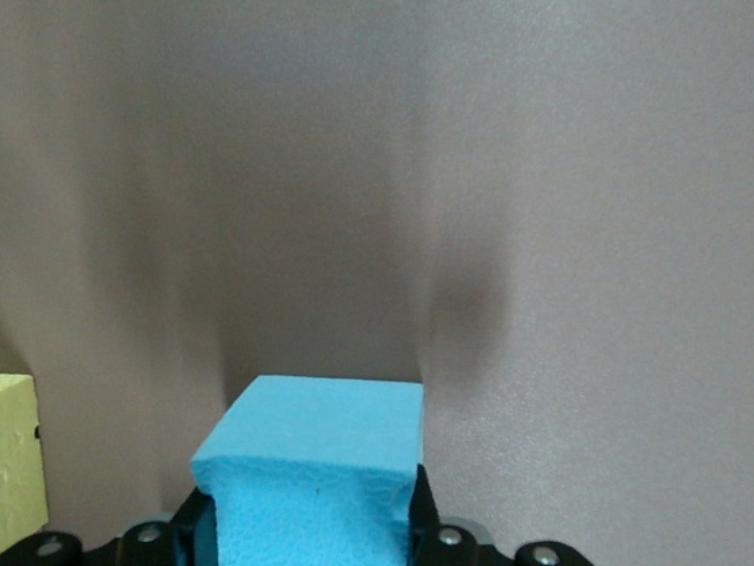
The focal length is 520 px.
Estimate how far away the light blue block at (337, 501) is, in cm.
12.7
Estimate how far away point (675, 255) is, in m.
0.162
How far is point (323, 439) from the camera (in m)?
0.134
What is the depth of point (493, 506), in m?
0.185
